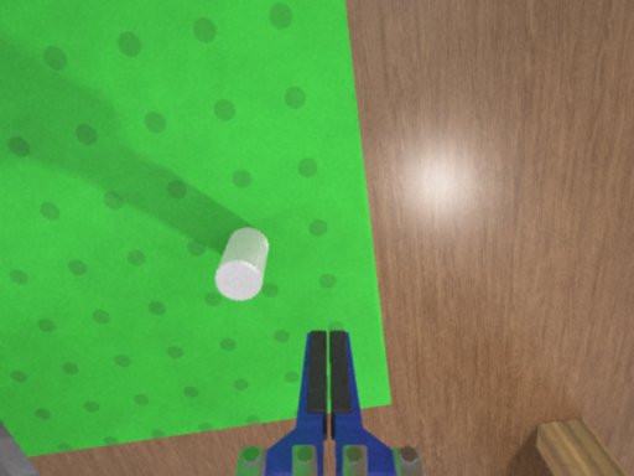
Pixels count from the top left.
Input: the spot at (380, 103) or the cap at (243, 264) nearer to camera
Output: The cap at (243, 264), by the look of it.
Input: I need to know: is the spot at (141, 449) nearer the camera than the spot at (115, 391) is?
Output: No.
Input: From the viewpoint of this shot, is the spot at (135, 181) under 30 cm away?
Output: Yes.
Input: Guess how far the spot at (77, 236) is from the lens.
Output: Approximately 17.5 cm.
